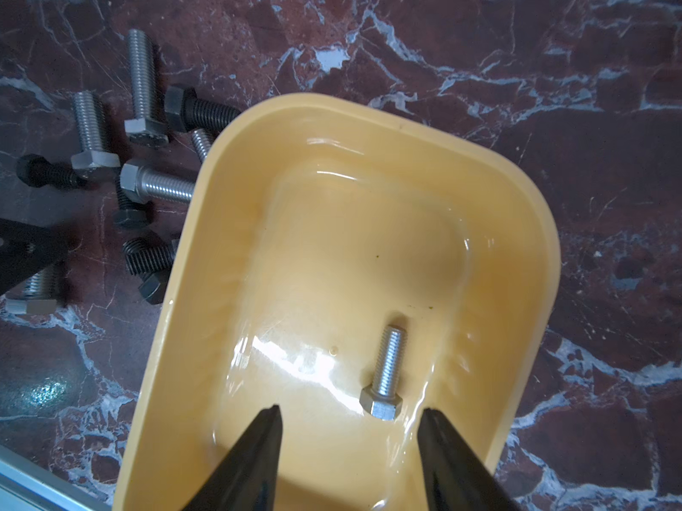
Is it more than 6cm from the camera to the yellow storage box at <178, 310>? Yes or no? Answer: yes
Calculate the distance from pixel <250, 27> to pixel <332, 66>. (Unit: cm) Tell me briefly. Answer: roughly 5.9cm
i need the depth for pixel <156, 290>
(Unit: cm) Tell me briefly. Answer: That's 17.9cm.
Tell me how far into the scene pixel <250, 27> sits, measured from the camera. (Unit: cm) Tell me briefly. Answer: Depth: 19.1cm.
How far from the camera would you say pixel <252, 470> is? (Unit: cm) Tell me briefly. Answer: 7.0cm.
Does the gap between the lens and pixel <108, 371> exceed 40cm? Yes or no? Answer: no
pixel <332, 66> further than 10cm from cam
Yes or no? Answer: yes
